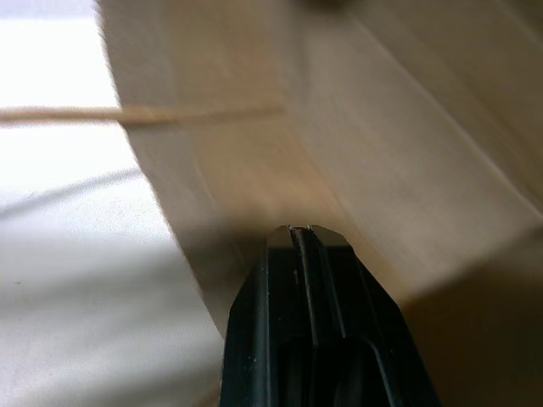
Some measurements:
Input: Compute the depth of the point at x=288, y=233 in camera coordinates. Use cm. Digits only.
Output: 8.4
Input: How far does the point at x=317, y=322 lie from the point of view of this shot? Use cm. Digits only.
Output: 6.1
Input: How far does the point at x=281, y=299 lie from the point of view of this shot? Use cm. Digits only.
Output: 6.3
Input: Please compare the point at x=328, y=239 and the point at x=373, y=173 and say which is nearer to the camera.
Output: point at x=328, y=239
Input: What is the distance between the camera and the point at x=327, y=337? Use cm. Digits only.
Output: 5.9
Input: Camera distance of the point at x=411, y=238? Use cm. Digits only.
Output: 11.7
